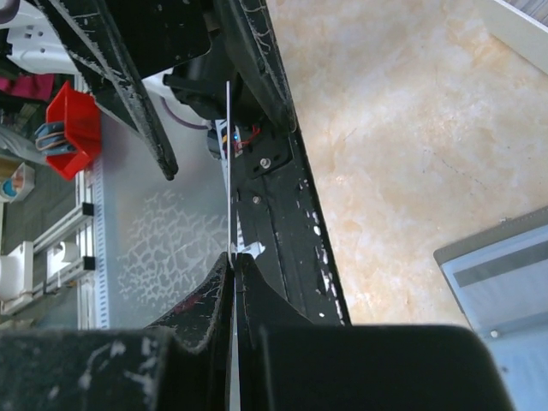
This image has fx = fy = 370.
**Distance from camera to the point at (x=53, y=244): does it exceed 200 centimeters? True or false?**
false

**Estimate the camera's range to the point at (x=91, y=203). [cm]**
about 77.0 centimeters

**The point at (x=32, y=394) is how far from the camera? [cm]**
about 2.9 centimeters

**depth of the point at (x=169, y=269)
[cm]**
about 58.2 centimeters

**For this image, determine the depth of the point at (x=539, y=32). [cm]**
about 27.4 centimeters

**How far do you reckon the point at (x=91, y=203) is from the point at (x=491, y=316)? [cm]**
about 73.9 centimeters

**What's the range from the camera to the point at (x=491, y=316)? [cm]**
about 31.3 centimeters

